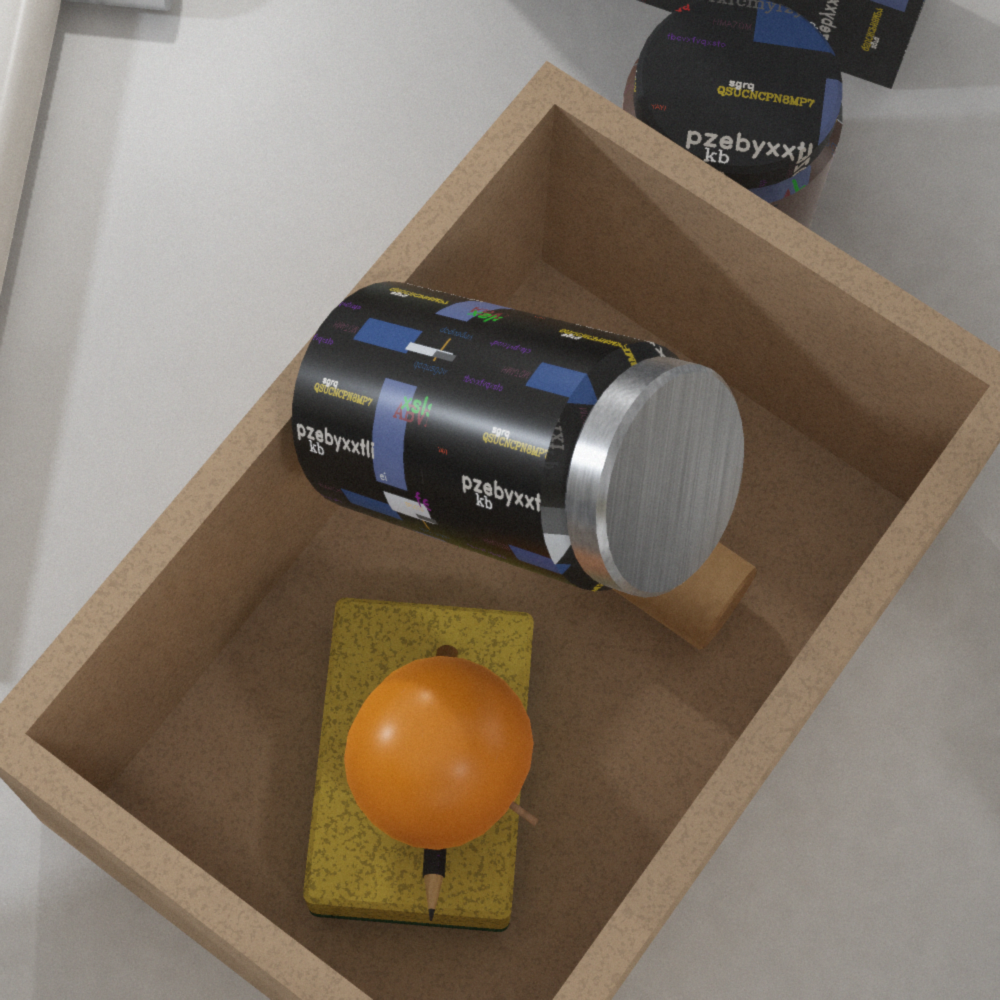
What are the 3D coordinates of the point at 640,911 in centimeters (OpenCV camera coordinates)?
(4.2, 12.2, 61.8)

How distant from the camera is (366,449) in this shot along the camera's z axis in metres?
0.64

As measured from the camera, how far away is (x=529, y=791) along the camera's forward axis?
74.8 centimetres

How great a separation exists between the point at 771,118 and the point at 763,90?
0.01 metres

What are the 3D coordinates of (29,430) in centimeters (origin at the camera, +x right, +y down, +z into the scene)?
(-18.0, -2.7, 79.6)

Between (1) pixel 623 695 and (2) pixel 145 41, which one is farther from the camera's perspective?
(2) pixel 145 41

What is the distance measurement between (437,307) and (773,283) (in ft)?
0.44

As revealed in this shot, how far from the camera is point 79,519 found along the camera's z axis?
2.572 feet

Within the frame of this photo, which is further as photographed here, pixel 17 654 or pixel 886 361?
pixel 17 654

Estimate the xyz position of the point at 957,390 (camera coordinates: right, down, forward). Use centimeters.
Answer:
(15.3, -3.7, 69.6)

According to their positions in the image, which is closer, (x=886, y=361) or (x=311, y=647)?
(x=886, y=361)

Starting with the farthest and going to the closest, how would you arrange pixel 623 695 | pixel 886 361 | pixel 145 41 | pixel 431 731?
pixel 145 41 > pixel 623 695 > pixel 886 361 > pixel 431 731

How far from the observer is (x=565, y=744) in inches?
29.70

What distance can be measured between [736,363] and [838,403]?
1.83 inches

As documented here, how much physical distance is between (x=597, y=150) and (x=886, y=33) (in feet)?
0.56

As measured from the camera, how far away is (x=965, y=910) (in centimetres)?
73.9

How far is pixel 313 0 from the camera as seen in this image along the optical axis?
86.6 cm

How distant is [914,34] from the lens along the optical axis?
86.6 cm

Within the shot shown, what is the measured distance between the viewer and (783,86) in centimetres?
74.2

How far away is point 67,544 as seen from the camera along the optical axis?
0.78 metres

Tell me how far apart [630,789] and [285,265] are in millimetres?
248

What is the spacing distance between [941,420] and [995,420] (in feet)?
0.15

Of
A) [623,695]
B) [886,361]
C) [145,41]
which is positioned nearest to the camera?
[886,361]
